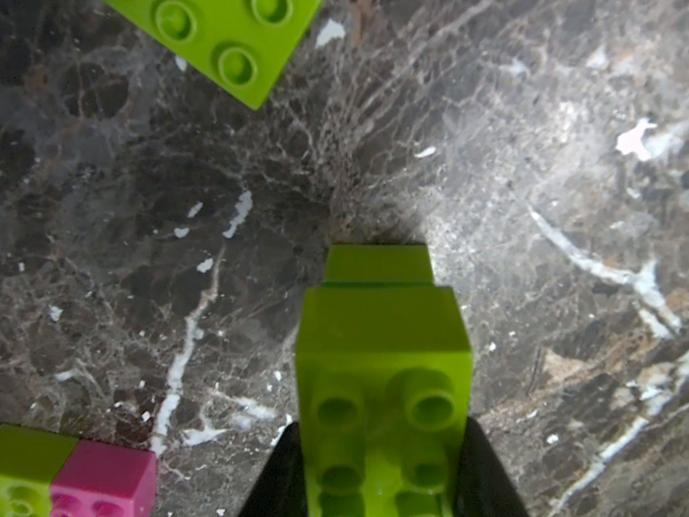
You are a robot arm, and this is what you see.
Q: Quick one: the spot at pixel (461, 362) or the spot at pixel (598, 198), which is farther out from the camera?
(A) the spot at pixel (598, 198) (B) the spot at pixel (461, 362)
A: (A)
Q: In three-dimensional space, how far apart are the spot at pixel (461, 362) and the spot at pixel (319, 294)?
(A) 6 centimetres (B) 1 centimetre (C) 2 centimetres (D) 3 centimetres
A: (D)
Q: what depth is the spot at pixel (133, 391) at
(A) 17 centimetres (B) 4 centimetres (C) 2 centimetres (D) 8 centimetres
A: (A)
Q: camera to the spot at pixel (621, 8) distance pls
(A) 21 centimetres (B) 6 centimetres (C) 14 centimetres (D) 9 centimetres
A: (D)
